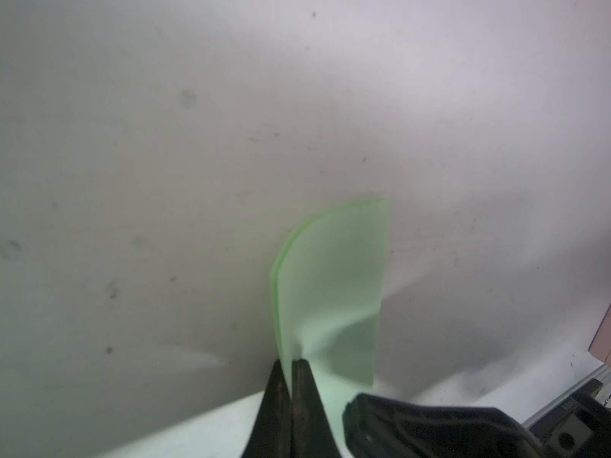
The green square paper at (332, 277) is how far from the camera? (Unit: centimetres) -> 9.0 cm or so.
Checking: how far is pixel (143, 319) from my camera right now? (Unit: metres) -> Somewhere near 0.067 m.
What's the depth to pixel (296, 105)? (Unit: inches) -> About 2.5 in.
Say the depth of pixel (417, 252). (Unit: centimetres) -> 10.8 cm or so.
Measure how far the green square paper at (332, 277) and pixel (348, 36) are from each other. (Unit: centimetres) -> Around 6.6 cm.
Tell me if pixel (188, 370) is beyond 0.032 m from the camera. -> yes
